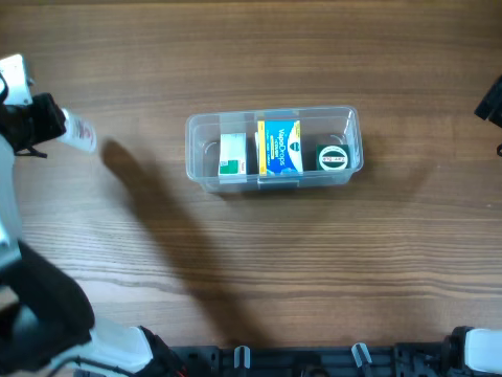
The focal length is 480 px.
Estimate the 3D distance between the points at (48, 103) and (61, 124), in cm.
3.4
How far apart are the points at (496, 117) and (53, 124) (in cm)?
65.5
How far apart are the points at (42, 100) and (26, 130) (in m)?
0.063
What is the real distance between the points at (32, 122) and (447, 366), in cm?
71.0
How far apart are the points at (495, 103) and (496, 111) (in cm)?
2.4
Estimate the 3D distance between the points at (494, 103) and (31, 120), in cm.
67.6
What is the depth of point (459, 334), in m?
0.713
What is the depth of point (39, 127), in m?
0.703
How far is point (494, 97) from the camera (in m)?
0.711
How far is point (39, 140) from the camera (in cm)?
72.1
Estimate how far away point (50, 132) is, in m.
0.718
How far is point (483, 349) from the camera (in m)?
0.634
